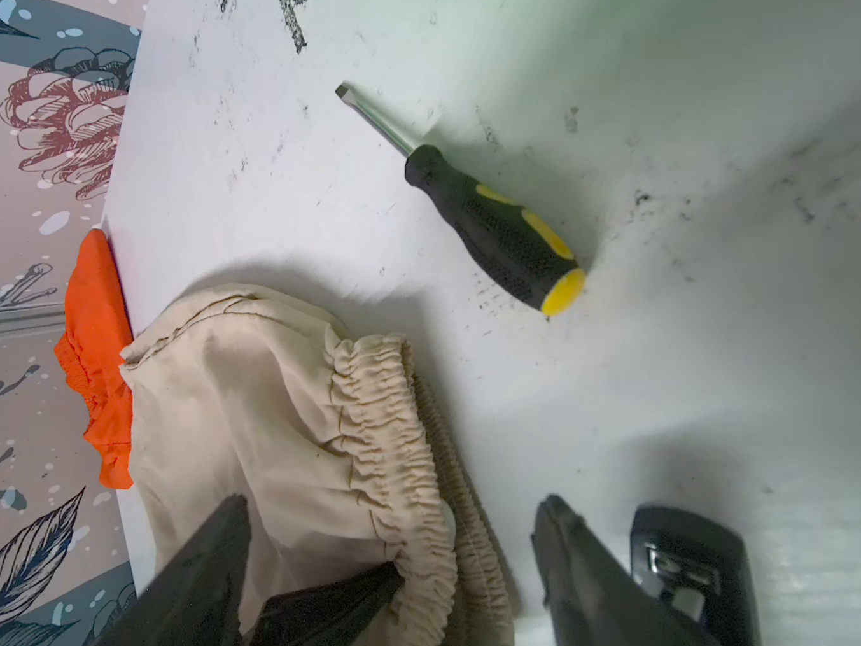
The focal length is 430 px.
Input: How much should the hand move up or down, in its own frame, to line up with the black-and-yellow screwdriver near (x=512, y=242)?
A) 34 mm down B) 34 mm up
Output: B)
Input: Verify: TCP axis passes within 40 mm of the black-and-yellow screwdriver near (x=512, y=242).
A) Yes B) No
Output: B)
